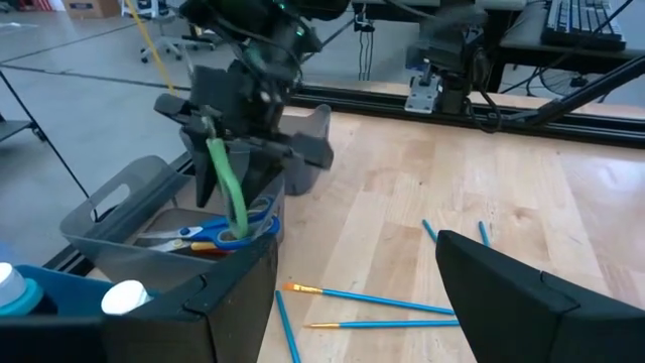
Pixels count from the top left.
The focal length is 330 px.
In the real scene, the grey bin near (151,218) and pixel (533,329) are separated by 45.4 cm, point to point.
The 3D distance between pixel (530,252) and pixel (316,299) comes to 24.6 cm.
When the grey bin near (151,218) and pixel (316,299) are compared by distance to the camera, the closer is pixel (316,299).
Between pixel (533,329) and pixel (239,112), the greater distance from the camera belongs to pixel (239,112).
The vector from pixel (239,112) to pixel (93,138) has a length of 264.2 cm.
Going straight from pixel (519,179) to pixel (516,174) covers 1.2 cm.
